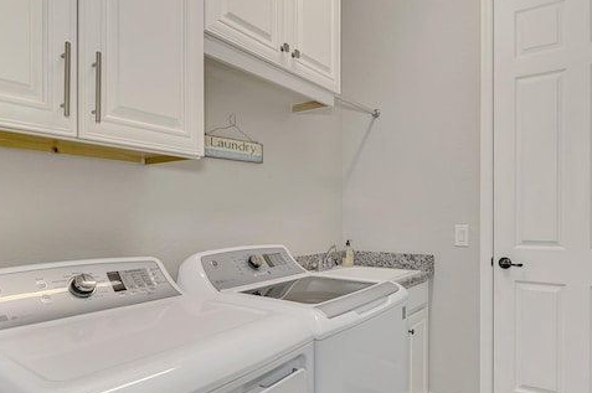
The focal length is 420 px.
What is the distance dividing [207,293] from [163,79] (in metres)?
0.70

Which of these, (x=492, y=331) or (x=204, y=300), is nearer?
(x=204, y=300)

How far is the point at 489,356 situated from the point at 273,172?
1.57 meters

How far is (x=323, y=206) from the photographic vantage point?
2.62m

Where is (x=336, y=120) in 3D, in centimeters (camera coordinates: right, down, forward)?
(28, -50, 279)

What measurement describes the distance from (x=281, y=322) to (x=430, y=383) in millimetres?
1772

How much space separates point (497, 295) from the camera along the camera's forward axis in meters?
2.21

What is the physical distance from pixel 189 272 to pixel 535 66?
2.02 m

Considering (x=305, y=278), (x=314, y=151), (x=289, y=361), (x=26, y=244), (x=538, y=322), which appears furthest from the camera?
(x=314, y=151)

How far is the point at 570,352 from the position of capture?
2.00 metres

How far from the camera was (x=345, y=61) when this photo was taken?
2.85 metres

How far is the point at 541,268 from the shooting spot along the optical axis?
2094 millimetres

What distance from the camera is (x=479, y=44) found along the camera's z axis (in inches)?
91.4

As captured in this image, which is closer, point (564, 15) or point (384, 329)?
point (384, 329)

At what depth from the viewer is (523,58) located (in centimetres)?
220

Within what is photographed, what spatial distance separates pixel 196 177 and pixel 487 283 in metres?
1.65

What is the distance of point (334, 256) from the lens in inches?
103

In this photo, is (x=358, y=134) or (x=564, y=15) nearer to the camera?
(x=564, y=15)

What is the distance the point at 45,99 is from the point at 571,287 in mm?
2327

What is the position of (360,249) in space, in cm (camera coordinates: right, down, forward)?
(43, 36, 271)

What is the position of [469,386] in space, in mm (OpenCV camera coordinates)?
(993, 1084, 2260)

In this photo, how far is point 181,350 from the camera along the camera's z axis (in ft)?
2.70

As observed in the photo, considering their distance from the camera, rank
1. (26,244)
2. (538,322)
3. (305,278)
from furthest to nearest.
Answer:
(538,322)
(305,278)
(26,244)
